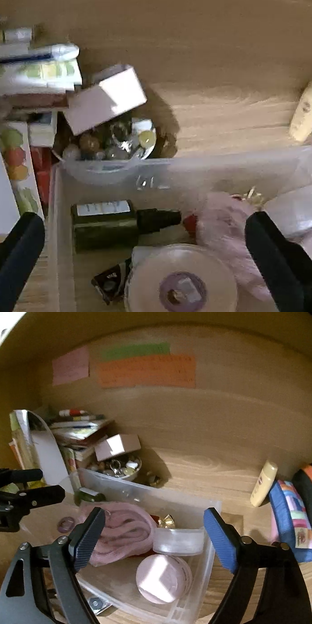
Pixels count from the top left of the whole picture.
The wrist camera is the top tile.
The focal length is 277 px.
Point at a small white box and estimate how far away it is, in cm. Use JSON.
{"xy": [108, 98], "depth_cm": 23.4}
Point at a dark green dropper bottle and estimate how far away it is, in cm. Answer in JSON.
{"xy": [105, 223], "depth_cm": 20.7}
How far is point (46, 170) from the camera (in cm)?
22.3
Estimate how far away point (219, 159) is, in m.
0.23
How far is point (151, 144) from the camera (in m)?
0.27
